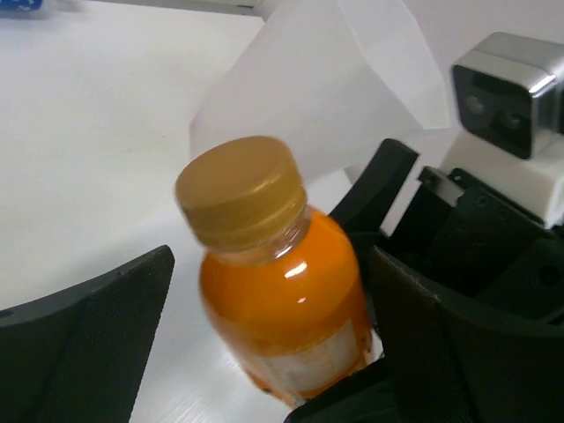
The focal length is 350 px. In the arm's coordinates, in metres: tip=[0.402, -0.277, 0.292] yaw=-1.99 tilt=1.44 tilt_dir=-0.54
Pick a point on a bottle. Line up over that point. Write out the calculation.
Bottle: pixel (280, 288)
Spot straight below the gripper: (267, 253)
Offset right in the picture ≈ -0.014 m, ignoring height (the point only appears right of the landing spot because of the viewpoint)
Offset up in the picture ≈ -0.024 m
Picture right, in the arm's axes = (cos(yaw), sin(yaw)) = (cos(-1.99), sin(-1.99)) = (-0.407, -0.913)
Picture up, in the arm's axes = (-sin(yaw), cos(yaw)) = (0.913, -0.407)
Move = offset right × picture right + offset up × picture up = -0.014 × (-0.407, -0.913) + (-0.024) × (0.913, -0.407) = (-0.016, 0.023) m
Goal = tip + move = (0.402, -0.277) + (-0.016, 0.023) = (0.386, -0.254) m
Length of the move = √((-0.016)² + 0.023²) = 0.028 m
Lined up before moving (within 0.02 m)? 0.028 ≥ 0.02, so no
